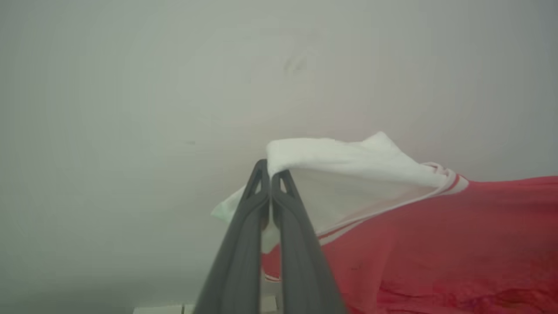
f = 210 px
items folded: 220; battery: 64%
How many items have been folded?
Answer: 220 items have been folded.
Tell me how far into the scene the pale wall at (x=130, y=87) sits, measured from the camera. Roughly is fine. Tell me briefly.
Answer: The depth is 22 cm.
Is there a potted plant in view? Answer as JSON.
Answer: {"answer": "no"}
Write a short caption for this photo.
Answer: A gripper holds up a red and white piece of fabric in front of a pale wall.
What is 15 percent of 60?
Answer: 15 percent of 60 is 9.
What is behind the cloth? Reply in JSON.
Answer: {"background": "plain pale wall"}
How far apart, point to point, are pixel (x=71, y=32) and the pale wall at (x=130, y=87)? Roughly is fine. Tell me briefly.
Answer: Just about 7 cm.
